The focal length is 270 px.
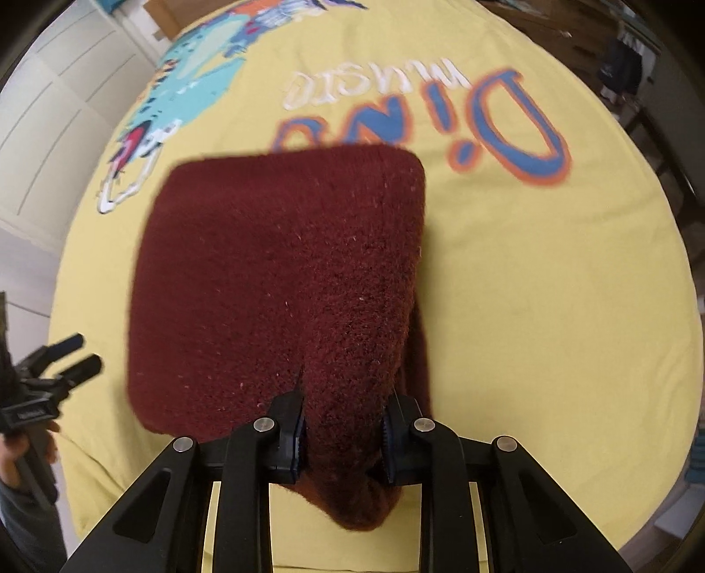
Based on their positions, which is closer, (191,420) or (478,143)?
(191,420)

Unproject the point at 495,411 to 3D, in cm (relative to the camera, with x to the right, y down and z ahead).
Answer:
(11.2, 8.3, 17.5)

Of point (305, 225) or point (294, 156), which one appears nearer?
point (305, 225)

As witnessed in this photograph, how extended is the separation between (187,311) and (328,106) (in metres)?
0.298

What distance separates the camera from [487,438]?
0.171m

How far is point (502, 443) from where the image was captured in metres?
0.063

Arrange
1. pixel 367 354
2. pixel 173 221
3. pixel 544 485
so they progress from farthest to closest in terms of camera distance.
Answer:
pixel 173 221 → pixel 367 354 → pixel 544 485

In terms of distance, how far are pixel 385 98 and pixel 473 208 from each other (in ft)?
0.634

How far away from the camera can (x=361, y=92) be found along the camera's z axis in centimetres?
28.2

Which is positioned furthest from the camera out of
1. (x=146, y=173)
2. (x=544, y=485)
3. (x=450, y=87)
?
(x=146, y=173)

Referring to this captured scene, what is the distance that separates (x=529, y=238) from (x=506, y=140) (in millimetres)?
124

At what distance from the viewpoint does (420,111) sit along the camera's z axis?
0.824 ft

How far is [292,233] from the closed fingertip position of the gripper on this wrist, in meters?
0.086

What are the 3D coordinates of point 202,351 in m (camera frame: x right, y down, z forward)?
(-0.090, 0.031, 0.151)

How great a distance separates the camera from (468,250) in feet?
0.676

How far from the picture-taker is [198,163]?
0.693ft

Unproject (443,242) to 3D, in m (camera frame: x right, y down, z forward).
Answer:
(0.079, -0.049, 0.212)

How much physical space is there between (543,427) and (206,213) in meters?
0.310

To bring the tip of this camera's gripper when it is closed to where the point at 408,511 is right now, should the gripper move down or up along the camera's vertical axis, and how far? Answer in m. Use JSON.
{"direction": "down", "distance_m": 0.131}

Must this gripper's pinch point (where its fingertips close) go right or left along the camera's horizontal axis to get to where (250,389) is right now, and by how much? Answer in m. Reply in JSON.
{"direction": "left", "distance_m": 0.055}

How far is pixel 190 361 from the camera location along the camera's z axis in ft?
0.499

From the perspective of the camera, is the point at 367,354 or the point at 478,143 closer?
the point at 367,354

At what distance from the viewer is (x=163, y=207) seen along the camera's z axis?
197 mm

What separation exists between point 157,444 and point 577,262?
0.483 metres

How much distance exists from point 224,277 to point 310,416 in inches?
4.38

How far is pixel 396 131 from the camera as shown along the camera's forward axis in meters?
0.248

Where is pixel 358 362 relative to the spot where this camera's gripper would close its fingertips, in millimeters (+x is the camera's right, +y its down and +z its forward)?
(3, -16, -37)
